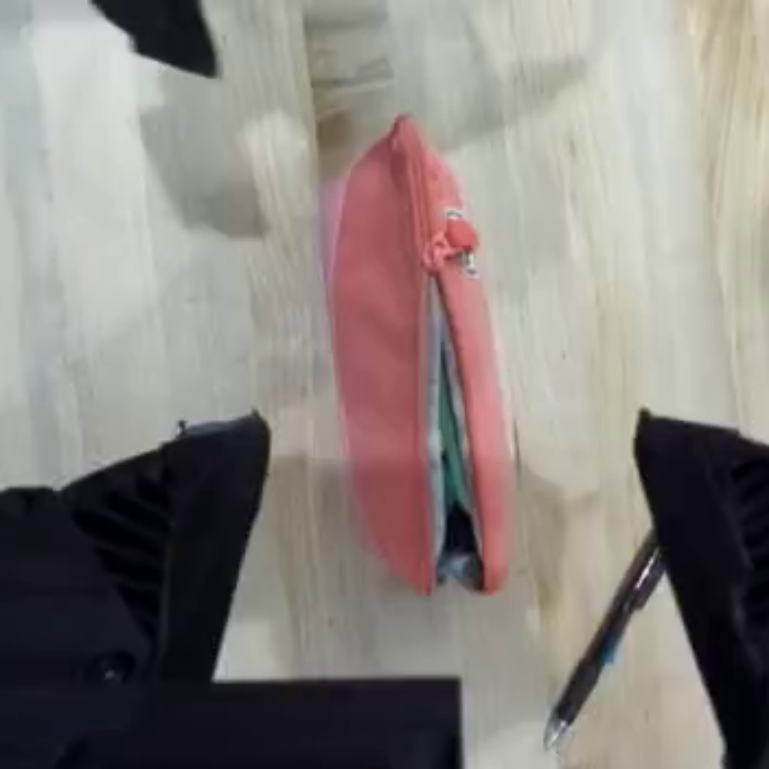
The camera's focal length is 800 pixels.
> Does the black pen seen at (x=640, y=581) or the pouch seen at (x=410, y=320) sit farther from the camera?
The black pen.
> Please estimate the real-world length of the pouch seen at (x=410, y=320), taking its longest visible dimension. [cm]
22.2 cm.
